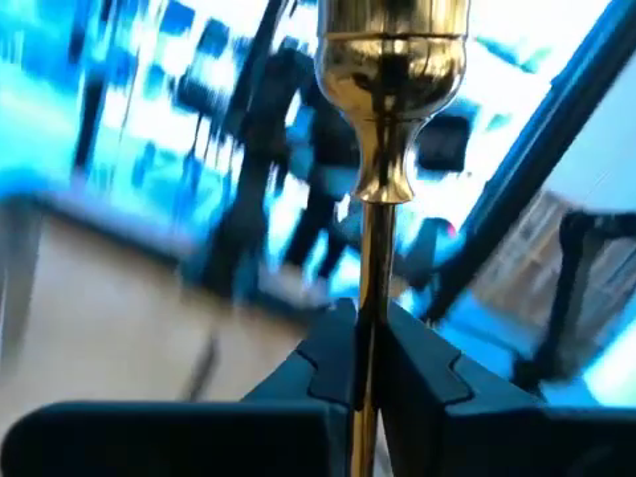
The photo places point (488,217) at a depth of 65.3cm.
Between point (277,354) and the cup at (394,32), the lens is nearest to the cup at (394,32).
The scene depth at point (457,435) is 5.2cm.
In camera coordinates, point (386,427) has a depth of 8.5cm.
Measured from the camera, point (220,290) is 74.2cm away.
Point (382,154) is at a depth of 8.2cm.
The distance from the camera to point (296,407) comes out to 3.6cm.
As the crow flies, point (457,435) to the cup at (394,32) is 6.5cm.
